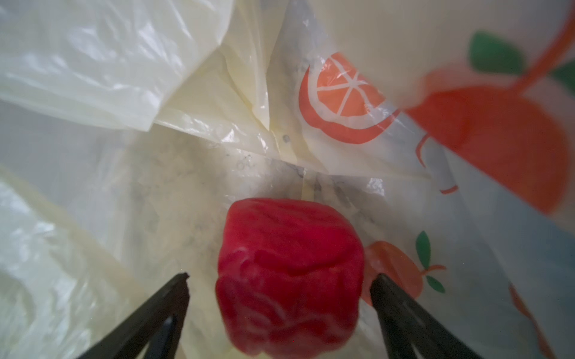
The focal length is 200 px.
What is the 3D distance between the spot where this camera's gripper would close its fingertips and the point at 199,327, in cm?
9.0

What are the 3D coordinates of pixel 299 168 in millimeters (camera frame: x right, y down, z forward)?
(12, -5, 139)

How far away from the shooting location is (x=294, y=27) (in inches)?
5.48

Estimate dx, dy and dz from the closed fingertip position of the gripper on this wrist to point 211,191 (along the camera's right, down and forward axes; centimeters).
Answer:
(-5.0, -4.0, 4.8)

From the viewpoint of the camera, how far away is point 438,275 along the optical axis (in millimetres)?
133

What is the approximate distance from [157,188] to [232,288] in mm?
98

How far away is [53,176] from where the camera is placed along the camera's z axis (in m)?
0.149

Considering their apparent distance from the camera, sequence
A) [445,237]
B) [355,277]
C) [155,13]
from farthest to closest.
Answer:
[445,237], [355,277], [155,13]

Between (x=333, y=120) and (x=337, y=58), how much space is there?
4.0 cm

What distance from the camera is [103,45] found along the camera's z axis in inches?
2.18

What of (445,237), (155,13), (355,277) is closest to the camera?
(155,13)

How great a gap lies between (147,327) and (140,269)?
0.100 meters

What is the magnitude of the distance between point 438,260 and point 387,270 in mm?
34

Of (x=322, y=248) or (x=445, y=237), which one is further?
(x=445, y=237)

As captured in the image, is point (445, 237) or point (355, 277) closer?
point (355, 277)

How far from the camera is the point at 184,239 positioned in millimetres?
144

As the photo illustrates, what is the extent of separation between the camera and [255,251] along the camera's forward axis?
8.5 cm

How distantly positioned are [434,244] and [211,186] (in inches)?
6.10

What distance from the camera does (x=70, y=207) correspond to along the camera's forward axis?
0.148 meters

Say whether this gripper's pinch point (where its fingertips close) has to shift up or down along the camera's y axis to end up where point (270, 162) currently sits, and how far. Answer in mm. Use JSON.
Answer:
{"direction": "up", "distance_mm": 59}

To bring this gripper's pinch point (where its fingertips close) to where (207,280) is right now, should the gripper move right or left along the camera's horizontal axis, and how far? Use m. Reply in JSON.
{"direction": "left", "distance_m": 0.053}

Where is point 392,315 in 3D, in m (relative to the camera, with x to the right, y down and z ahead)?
(0.043, 0.050, 0.077)

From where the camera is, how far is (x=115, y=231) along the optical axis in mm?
147

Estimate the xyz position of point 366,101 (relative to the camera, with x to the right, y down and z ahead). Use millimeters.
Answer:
(58, -47, 137)

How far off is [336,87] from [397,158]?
6.1 cm

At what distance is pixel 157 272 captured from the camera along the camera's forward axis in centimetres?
14.5

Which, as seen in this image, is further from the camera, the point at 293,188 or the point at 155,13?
the point at 293,188
